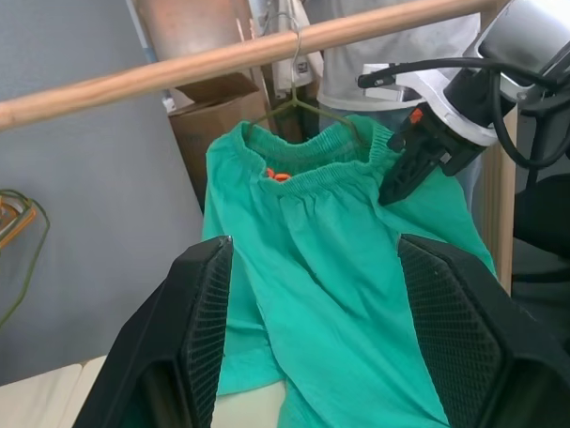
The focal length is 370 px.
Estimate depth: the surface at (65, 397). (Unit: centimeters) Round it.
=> approx. 44 centimeters
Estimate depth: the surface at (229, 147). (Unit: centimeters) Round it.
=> approx. 40 centimeters
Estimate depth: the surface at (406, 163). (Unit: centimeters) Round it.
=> approx. 31 centimeters
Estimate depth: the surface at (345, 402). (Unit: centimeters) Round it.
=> approx. 31 centimeters
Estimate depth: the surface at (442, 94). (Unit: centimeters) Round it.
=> approx. 27 centimeters
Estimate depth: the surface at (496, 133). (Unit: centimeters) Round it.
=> approx. 27 centimeters
